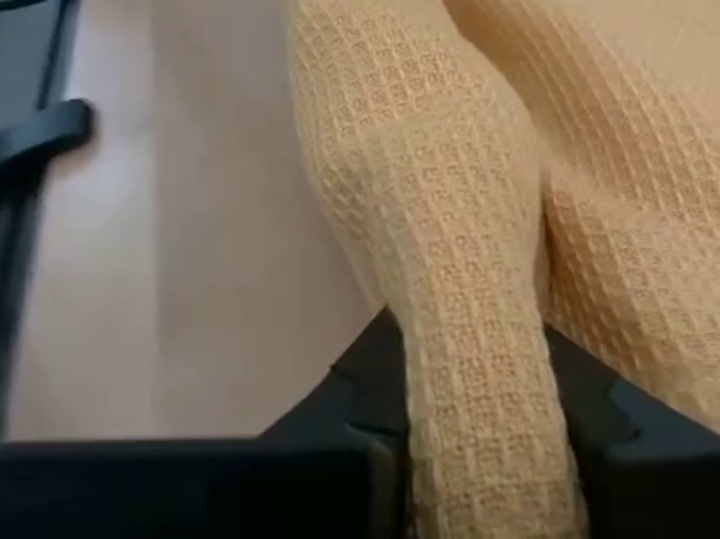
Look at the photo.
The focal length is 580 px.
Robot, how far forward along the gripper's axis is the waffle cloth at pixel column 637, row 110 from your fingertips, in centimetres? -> 4 centimetres
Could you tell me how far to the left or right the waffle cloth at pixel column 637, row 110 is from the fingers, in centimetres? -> right by 4 centimetres
